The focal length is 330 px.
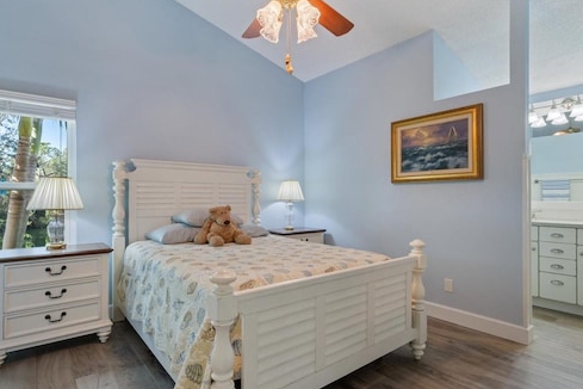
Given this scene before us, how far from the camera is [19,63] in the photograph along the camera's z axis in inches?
104

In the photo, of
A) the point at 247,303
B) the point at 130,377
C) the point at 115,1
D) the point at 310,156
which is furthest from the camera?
the point at 310,156

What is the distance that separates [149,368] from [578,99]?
4.71 meters

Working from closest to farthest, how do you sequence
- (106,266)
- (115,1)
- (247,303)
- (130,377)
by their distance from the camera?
(247,303)
(130,377)
(106,266)
(115,1)

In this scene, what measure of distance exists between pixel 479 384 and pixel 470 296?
1.07m

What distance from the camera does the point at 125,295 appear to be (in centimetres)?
281

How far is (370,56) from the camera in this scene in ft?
12.2

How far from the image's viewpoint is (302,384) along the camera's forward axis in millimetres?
1649

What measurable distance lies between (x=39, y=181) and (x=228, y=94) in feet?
6.92

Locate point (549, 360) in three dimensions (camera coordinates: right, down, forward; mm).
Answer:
(1797, 1163, 2301)

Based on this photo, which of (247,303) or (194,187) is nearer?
(247,303)

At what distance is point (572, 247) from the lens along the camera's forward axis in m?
3.14

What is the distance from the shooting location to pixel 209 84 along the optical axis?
3.71m

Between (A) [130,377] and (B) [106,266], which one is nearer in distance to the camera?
(A) [130,377]

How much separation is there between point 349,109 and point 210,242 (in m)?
2.32

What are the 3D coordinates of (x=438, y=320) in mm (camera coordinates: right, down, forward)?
(1381, 1188, 3103)

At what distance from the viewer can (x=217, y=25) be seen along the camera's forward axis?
3.74 m

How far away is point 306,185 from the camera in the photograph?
4.58 m

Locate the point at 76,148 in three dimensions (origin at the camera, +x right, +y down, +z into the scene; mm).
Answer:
(-1898, -404, 2903)

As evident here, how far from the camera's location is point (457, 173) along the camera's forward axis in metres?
3.01

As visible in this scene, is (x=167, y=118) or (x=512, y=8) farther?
(x=167, y=118)

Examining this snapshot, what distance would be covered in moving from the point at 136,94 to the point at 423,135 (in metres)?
2.83

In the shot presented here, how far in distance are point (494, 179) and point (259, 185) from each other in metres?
2.40
